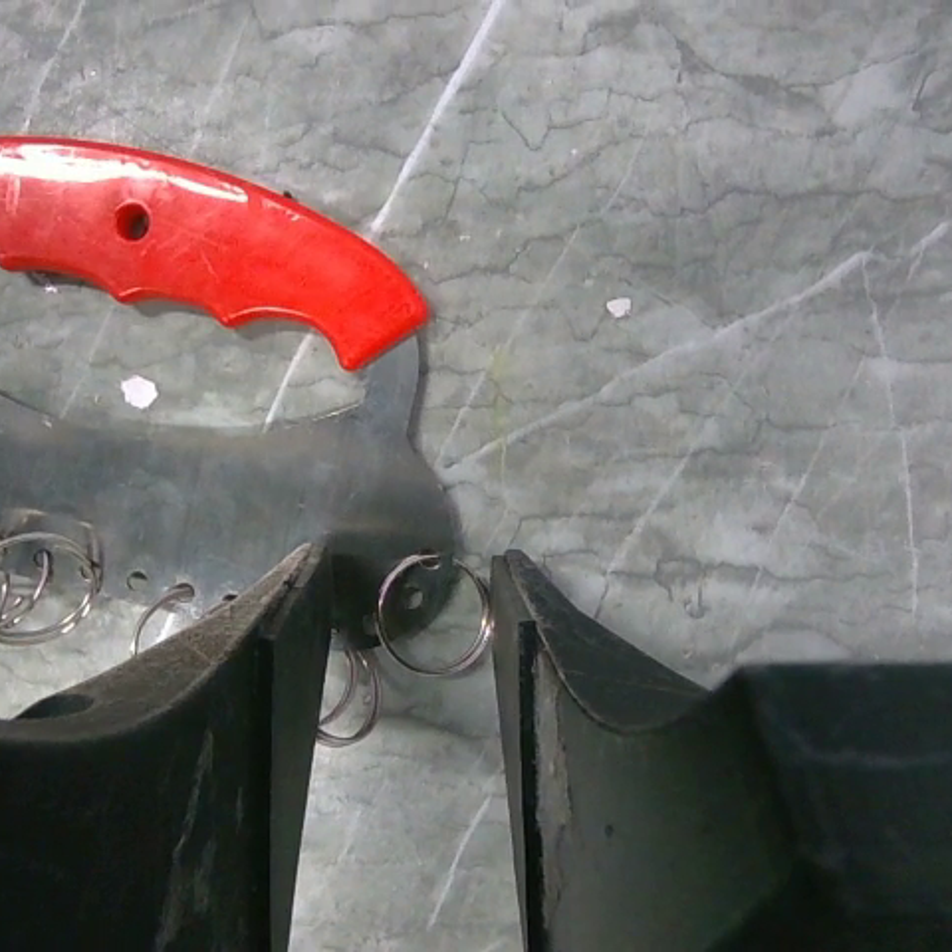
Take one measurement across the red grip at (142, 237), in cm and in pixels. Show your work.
Physical size ≈ 2.9 cm
Opposite edges: (127, 300), (162, 155)
Size in the image = √((162 - 127)² + (300 - 155)²) = 149 px
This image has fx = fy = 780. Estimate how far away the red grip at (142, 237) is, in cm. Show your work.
Depth = focal length · physical size / size in the image = 780 · 2.9 / 149 = 15.2 cm
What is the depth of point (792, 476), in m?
0.148
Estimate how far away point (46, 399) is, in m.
0.162
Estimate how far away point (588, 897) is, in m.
0.067
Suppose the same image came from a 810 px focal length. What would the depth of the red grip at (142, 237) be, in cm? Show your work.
Depth = focal length · physical size / size in the image = 810 · 2.9 / 149 = 15.8 cm
